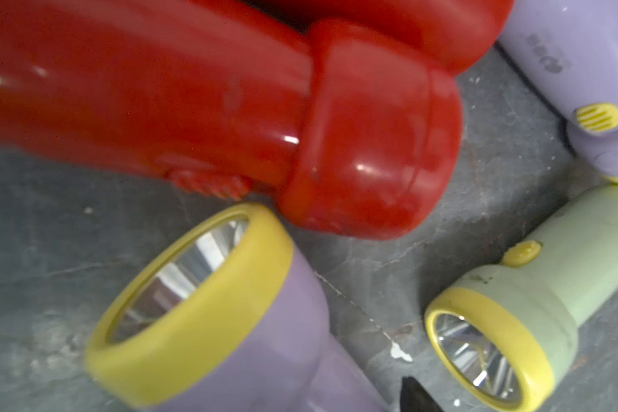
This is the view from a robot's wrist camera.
[request] In gripper coordinates, how is the red flashlight @ (223, 102) offset from the fingertips?
[reply] Move 1.6 centimetres to the left, 8.4 centimetres up and 1.0 centimetres back.
[request] Along the gripper's own up/down axis, how far is the lilac flashlight @ (223, 320) from the gripper's pointing line?
[reply] 5.3 centimetres up in the wrist view.
[request] How much lateral travel brings the tool tip in line with the lilac flashlight @ (223, 320)?
[reply] Roughly 1.6 centimetres to the left for the lilac flashlight @ (223, 320).
